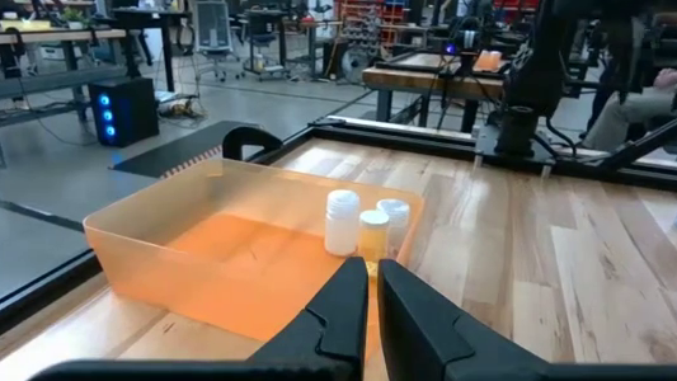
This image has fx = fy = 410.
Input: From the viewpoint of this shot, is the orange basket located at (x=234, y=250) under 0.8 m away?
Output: yep
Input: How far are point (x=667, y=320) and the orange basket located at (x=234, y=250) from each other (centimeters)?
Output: 40.6
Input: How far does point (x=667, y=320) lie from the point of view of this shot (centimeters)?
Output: 35.0
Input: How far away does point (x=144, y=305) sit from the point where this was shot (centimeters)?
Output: 34.2
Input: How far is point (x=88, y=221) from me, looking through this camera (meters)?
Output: 0.341
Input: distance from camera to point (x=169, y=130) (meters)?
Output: 3.944
